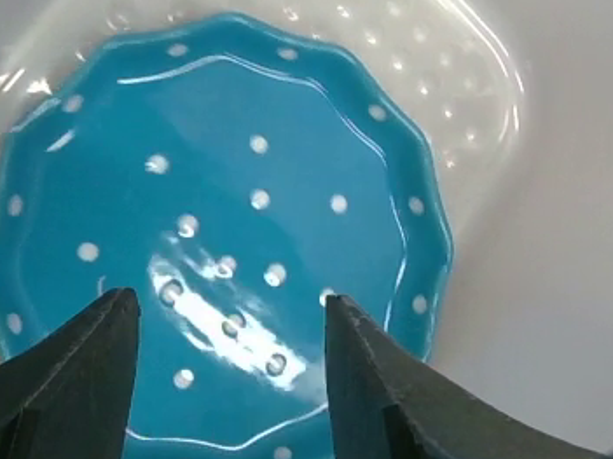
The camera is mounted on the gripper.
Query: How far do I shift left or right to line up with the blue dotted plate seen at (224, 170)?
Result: Roughly 0.3 inches to the left.
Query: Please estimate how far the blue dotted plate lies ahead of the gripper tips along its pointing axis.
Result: Around 4.3 inches forward.
